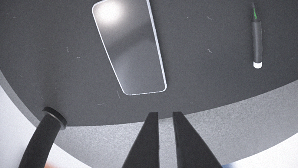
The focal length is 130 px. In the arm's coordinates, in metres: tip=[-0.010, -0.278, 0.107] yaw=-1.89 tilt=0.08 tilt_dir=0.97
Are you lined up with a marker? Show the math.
Marker: at (256, 38)
Where the gripper would land: (164, 59)
Gap right in the picture ≈ 0.124 m
Gap up in the picture ≈ 0.049 m
Picture right, in the arm's axes = (cos(yaw), sin(yaw)) = (cos(-1.89), sin(-1.89)) = (-0.314, -0.949)
Picture up, in the arm's axes = (-sin(yaw), cos(yaw)) = (0.949, -0.314)
Move = gap right × picture right + gap up × picture up = 0.124 × (-0.314, -0.949) + 0.049 × (0.949, -0.314) = (0.008, -0.133) m
New position = tip + move = (-0.010, -0.278) + (0.008, -0.133) = (-0.002, -0.411) m
Length of the move = √(0.008² + (-0.133)²) = 0.133 m
Lined up (within 0.02 m)? 0.133 ≥ 0.02, so no
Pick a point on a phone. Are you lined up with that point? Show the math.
Phone: at (131, 42)
Where the gripper would land: (164, 59)
Gap right in the picture ≈ -0.042 m
Gap up in the picture ≈ 0.026 m
Picture right, in the arm's axes = (cos(yaw), sin(yaw)) = (cos(-1.89), sin(-1.89)) = (-0.314, -0.949)
Picture up, in the arm's axes = (-sin(yaw), cos(yaw)) = (0.949, -0.314)
Move = gap right × picture right + gap up × picture up = -0.042 × (-0.314, -0.949) + 0.026 × (0.949, -0.314) = (0.038, 0.032) m
New position = tip + move = (-0.010, -0.278) + (0.038, 0.032) = (0.028, -0.246) m
Length of the move = √(0.038² + 0.032²) = 0.050 m
Lined up (within 0.02 m)? 0.050 ≥ 0.02, so no
